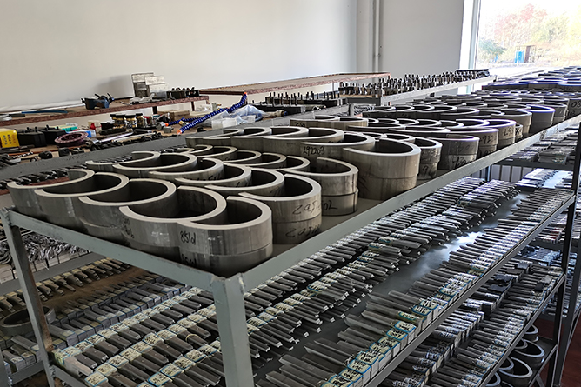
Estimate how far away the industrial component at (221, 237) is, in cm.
82.8
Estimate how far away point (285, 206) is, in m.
0.926
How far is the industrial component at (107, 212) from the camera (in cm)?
100.2
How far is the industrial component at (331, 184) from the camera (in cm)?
112.4
